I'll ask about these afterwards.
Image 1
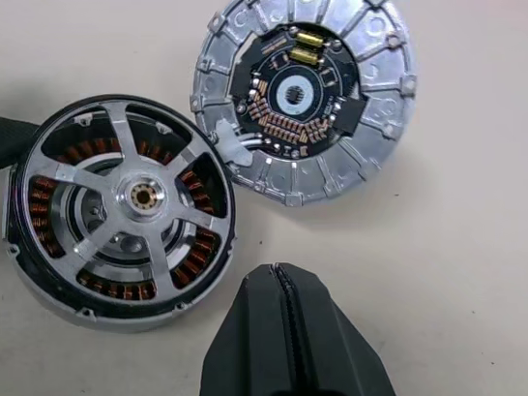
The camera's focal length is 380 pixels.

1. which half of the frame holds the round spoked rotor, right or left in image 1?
left
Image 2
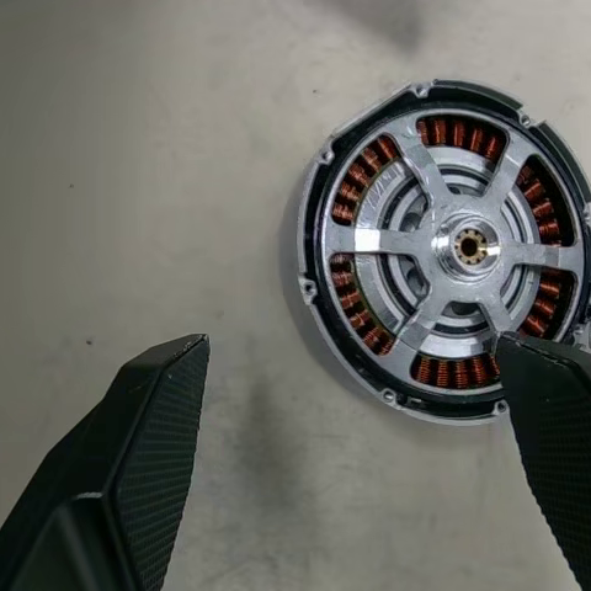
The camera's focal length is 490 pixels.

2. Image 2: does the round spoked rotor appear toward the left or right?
right
